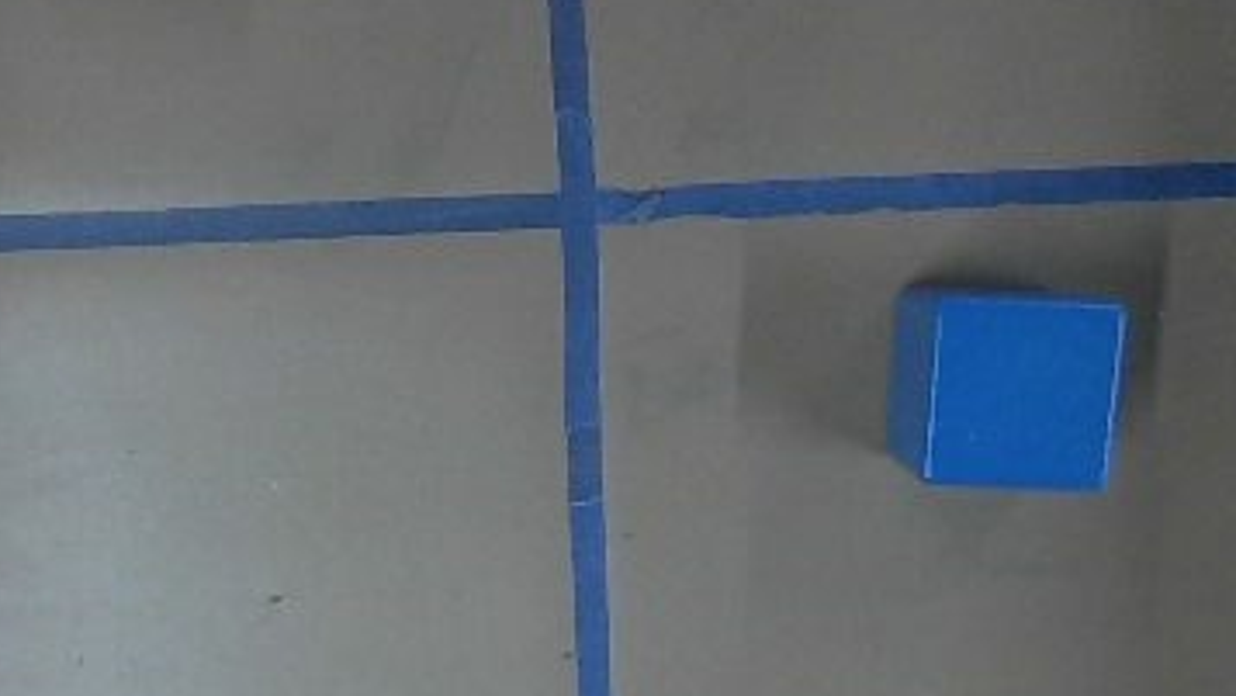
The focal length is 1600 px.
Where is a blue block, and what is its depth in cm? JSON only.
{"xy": [1005, 379], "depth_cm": 41.5}
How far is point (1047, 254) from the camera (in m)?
0.457
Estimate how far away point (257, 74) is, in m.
0.445
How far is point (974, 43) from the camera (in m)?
0.445
